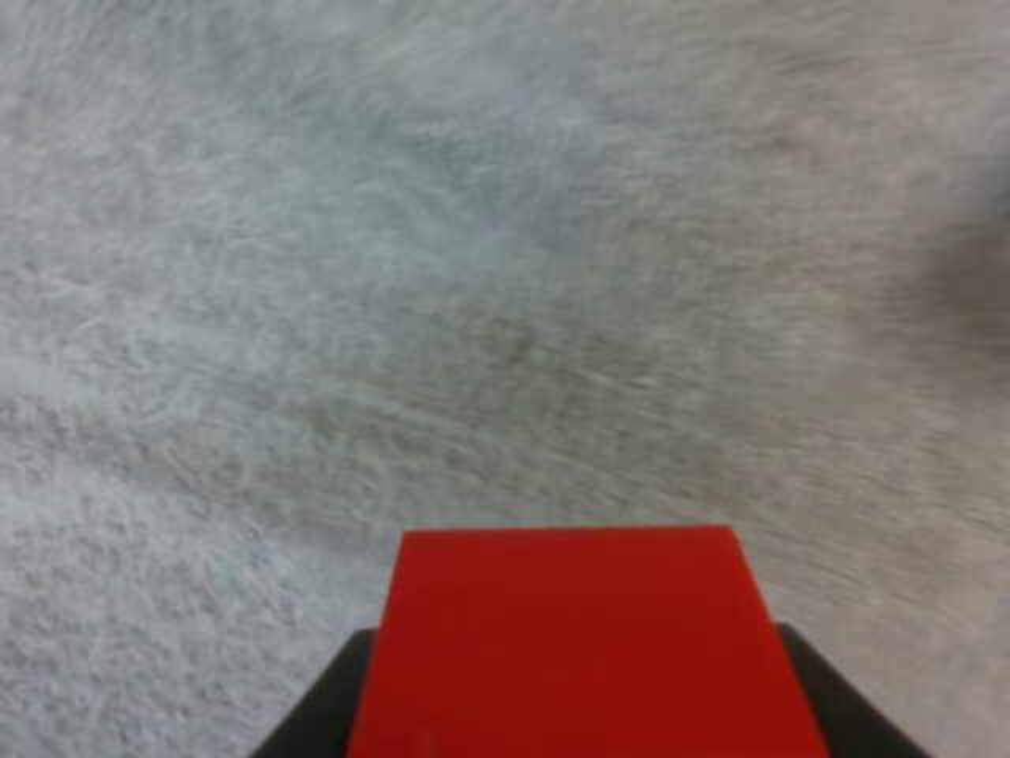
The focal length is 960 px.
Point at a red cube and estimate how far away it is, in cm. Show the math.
Location: (576, 634)
Endpoints: (374, 641), (781, 641)
Apparent size = 781 - 374 = 407 px
Real size ~ 3.8 cm
Depth = focal length * real size / apparent size = 960 * 3.8 / 407 = 9.0 cm
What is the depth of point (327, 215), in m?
0.185
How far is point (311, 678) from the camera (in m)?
0.214
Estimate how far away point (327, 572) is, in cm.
20.8
